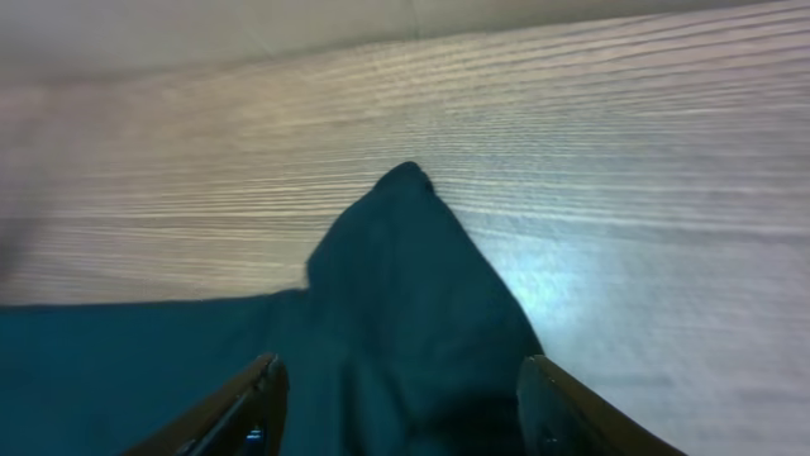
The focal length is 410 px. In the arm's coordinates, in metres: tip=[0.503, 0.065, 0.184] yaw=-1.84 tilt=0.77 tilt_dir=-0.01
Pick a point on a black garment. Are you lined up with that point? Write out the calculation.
Black garment: pixel (403, 340)
Going straight down, the gripper lands at: (470, 365)
Error right in the picture ≈ -0.044 m
Error up in the picture ≈ 0.016 m
Picture right, in the arm's axes = (cos(yaw), sin(yaw)) = (cos(-1.84), sin(-1.84)) = (-0.266, -0.964)
Picture up, in the arm's axes = (-sin(yaw), cos(yaw)) = (0.964, -0.266)
Move = error right × picture right + error up × picture up = -0.044 × (-0.266, -0.964) + 0.016 × (0.964, -0.266) = (0.027, 0.038) m
Target = tip + move = (0.503, 0.065) + (0.027, 0.038) = (0.530, 0.103) m
Length of the move = √(0.027² + 0.038²) = 0.047 m
Lined up (within 0.02 m)? 0.047 ≥ 0.02, so no
